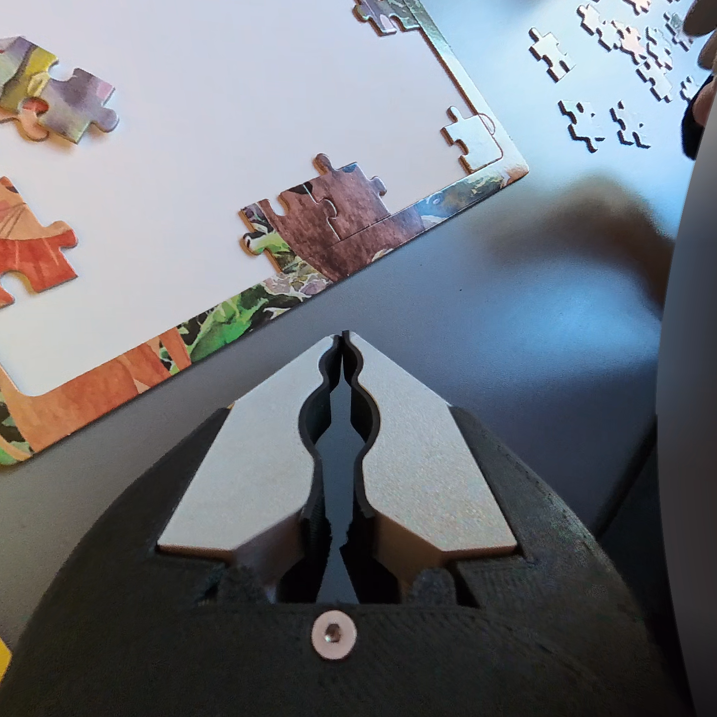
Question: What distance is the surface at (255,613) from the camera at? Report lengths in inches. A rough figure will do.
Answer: about 2 in

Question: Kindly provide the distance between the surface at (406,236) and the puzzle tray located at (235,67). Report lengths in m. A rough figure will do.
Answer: about 0.11 m

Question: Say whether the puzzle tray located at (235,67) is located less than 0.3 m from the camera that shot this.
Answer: yep

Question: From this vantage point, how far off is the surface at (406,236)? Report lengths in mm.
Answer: about 197 mm

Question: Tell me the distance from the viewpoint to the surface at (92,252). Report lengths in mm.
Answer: about 137 mm

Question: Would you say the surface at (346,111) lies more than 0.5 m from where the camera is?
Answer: nope

